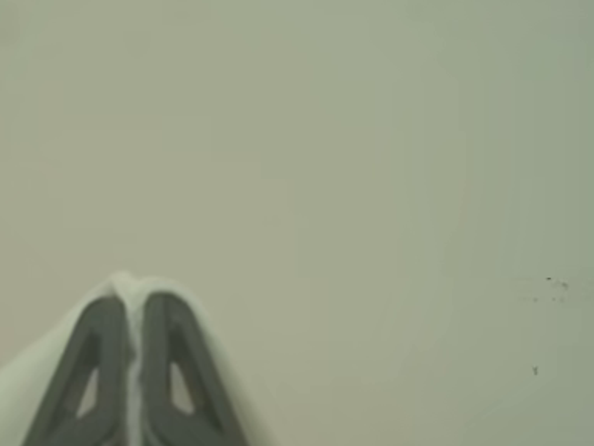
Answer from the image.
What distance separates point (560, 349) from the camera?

11.5 in

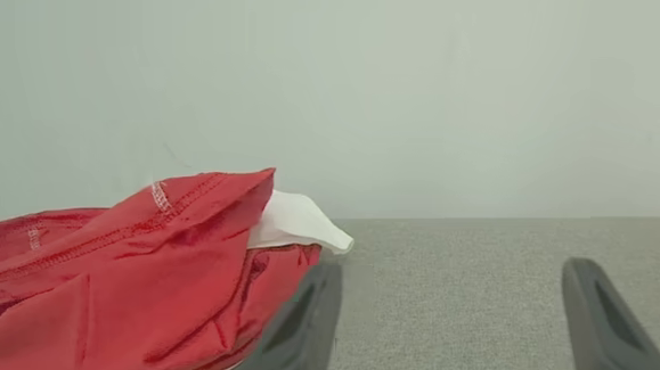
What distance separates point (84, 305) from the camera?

11.7 in

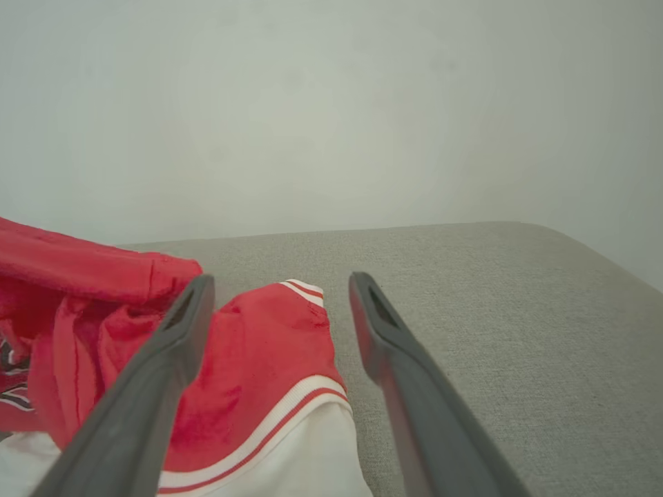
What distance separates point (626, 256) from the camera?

27.5 in

